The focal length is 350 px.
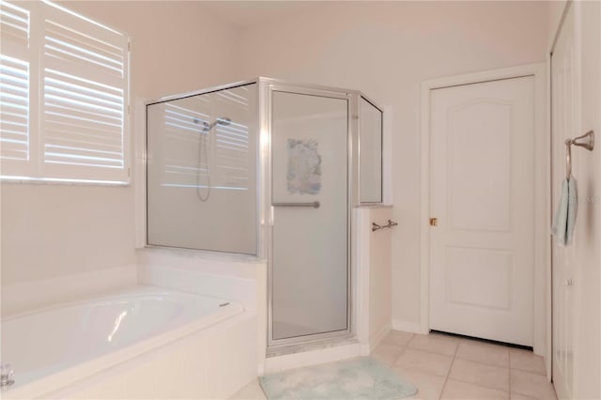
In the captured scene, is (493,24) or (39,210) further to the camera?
(493,24)

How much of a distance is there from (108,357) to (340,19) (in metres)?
3.21

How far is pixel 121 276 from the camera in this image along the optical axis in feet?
8.58

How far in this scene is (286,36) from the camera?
11.8ft

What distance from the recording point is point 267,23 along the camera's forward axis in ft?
12.1

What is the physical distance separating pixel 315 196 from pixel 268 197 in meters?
0.50

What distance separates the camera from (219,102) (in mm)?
2533

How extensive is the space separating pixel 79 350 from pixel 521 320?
3.00 meters

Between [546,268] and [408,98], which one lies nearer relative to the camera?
[546,268]

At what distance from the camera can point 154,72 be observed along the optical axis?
2.88 m

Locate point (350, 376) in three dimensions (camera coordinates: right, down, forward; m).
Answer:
(0.31, 1.10, 2.19)

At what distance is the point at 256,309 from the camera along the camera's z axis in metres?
2.19

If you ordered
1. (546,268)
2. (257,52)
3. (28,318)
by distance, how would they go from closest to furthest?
1. (28,318)
2. (546,268)
3. (257,52)

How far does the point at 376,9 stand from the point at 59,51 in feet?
8.17

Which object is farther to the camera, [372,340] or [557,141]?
[372,340]

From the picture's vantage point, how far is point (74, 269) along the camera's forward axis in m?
2.32

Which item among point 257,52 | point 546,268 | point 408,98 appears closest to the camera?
point 546,268

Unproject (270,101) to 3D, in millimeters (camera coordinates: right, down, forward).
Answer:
(-195, -648, 2322)

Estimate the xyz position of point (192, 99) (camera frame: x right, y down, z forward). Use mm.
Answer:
(-804, -755, 2631)

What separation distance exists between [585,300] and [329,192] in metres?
1.65

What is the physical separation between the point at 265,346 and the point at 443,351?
4.42ft

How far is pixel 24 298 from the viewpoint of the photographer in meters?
2.06

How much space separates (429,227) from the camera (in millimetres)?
2949
